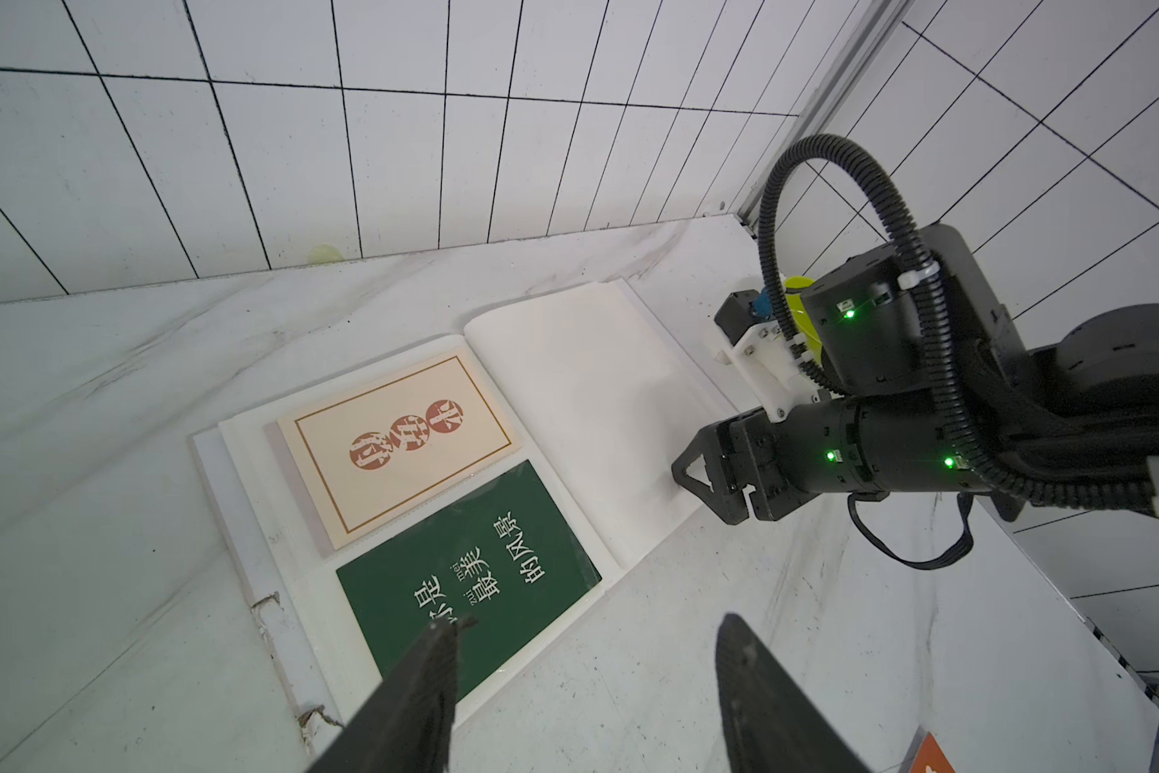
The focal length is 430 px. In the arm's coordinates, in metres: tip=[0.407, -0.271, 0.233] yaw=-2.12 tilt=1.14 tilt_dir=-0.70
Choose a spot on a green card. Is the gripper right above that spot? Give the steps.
Green card: at (490, 562)
Where the gripper would land: (461, 696)
Error right in the picture ~ 0.008 m
Error up in the picture ~ 0.071 m
Picture right, in the arm's axes = (cos(yaw), sin(yaw)) = (cos(-2.12), sin(-2.12)) = (-0.522, -0.853)
Picture up, in the arm's axes = (-sin(yaw), cos(yaw)) = (0.853, -0.522)
Move = error right * picture right + error up * picture up = 0.008 * (-0.522, -0.853) + 0.071 * (0.853, -0.522) = (0.056, -0.044) m
Target = tip + move = (0.407, -0.271) + (0.056, -0.044) = (0.463, -0.315) m
Distance to move = sqrt(0.056**2 + (-0.044)**2) = 0.071 m
Lined up (within 0.02 m)? 0.071 >= 0.02, so no
